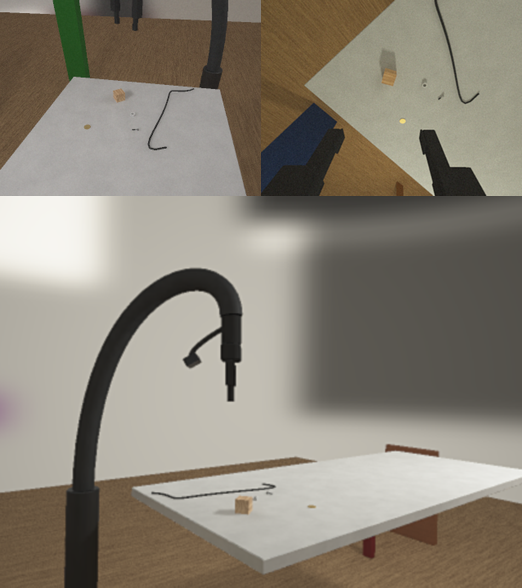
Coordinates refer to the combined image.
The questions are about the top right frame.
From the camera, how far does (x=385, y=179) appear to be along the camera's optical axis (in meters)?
2.43

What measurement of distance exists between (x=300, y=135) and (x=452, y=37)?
1497 mm

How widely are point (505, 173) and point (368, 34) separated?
35.91 inches

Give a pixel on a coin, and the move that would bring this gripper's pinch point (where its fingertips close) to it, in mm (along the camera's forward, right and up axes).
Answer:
(402, 121), offset (360, 53, -54)

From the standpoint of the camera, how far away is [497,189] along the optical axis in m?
0.73

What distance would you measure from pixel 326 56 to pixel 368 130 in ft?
3.61

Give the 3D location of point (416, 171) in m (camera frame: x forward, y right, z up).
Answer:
(0.661, 0.130, -0.386)

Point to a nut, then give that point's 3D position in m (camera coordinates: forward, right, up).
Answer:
(425,86), at (0.409, 0.111, 0.039)

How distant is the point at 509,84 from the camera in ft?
1.32

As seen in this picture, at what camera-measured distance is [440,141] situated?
21.35 inches

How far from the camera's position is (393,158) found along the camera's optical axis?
612mm

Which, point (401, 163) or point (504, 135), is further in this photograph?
point (401, 163)

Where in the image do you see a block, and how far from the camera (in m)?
[389,77], 0.364 m

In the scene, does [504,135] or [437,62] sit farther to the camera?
[504,135]

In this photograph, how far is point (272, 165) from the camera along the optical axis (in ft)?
3.18

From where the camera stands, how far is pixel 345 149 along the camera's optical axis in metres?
2.01

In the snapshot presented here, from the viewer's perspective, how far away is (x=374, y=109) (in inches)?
18.47

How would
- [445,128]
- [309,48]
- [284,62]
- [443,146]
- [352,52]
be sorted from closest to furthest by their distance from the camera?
[352,52]
[445,128]
[443,146]
[309,48]
[284,62]

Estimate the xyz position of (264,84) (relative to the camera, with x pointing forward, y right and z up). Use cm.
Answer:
(146.1, -148.3, 16.3)

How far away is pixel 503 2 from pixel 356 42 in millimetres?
379
